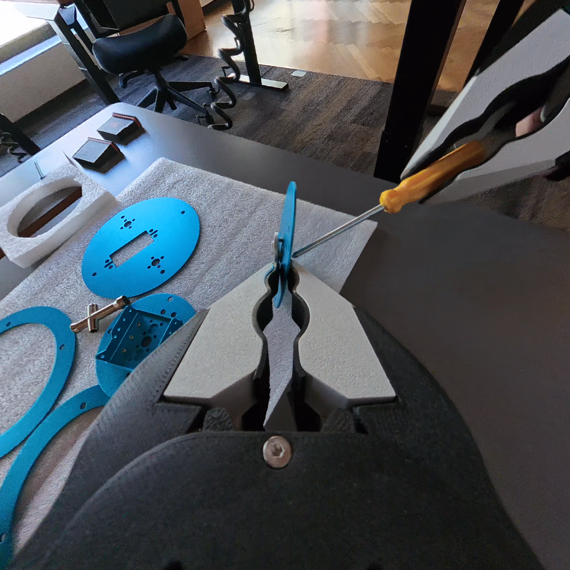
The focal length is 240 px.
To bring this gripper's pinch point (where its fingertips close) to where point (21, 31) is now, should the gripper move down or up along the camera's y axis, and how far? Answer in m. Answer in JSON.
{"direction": "up", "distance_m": 2.159}

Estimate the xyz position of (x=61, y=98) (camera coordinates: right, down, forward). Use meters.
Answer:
(-2.148, -1.786, 2.293)

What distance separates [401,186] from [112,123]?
1.372 ft

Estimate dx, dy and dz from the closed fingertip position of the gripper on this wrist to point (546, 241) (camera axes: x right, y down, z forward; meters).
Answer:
(0.190, -0.017, 0.020)

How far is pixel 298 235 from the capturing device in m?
0.209

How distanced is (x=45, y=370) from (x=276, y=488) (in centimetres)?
23.4

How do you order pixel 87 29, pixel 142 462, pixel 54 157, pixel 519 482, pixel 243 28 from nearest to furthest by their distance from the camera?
1. pixel 142 462
2. pixel 519 482
3. pixel 54 157
4. pixel 243 28
5. pixel 87 29

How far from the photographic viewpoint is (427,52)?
0.419 meters

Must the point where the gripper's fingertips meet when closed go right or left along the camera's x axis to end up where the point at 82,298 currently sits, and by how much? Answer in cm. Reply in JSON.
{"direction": "left", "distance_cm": 18.1}

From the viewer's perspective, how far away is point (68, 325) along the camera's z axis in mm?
201

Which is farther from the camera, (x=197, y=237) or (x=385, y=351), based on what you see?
(x=197, y=237)

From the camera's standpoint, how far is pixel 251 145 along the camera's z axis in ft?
0.944

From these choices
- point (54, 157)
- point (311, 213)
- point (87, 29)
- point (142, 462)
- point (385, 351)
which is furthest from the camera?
point (87, 29)

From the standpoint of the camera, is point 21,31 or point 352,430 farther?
point 21,31

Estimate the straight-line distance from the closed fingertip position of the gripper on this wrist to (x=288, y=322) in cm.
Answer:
4.7

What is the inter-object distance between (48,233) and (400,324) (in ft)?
1.139

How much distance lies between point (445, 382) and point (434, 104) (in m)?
1.838

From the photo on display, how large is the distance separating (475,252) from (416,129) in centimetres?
48.7

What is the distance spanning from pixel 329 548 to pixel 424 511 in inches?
0.71

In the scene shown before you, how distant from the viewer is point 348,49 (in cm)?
189.4

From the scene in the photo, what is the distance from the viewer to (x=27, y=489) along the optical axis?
14.9cm

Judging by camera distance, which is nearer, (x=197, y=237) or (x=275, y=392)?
(x=275, y=392)

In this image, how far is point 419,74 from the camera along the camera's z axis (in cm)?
44.6

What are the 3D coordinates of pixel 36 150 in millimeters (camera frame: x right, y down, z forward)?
(-1094, -590, 1052)

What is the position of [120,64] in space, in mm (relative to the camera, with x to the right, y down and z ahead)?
(-895, -1197, 1300)

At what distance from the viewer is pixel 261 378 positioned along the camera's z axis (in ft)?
0.237

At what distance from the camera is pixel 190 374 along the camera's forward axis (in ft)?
0.232
